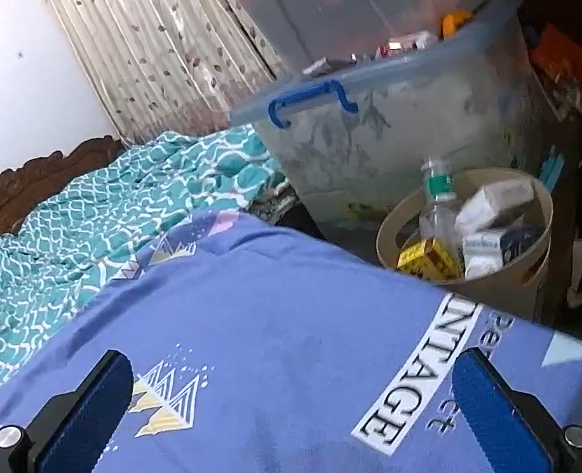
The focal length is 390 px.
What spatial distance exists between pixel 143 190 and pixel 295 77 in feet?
3.81

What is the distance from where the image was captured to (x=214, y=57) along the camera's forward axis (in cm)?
153.3

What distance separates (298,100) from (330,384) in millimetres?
398

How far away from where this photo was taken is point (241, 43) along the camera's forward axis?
4.553 ft

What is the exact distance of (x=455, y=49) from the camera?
1.287 feet

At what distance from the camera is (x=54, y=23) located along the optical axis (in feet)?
6.76

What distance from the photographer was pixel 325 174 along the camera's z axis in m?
0.66

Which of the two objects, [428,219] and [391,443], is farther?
[428,219]

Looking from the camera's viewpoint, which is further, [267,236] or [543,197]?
[267,236]

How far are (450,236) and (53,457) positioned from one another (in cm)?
41.4

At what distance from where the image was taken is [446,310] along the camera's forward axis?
29.3cm

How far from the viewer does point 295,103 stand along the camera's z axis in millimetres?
552

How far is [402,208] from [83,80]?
8.432 feet

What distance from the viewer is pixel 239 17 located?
4.268 ft

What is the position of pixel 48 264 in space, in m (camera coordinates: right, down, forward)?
(-1.109, 0.118, 1.551)

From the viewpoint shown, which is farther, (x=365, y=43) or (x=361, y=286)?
(x=365, y=43)

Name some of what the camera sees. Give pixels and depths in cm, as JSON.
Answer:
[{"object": "bin", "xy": [534, 280], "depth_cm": 34.4}, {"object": "bed", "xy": [267, 349], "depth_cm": 36.5}]

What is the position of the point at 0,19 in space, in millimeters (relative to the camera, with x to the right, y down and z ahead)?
(-1948, -1487, 1799)
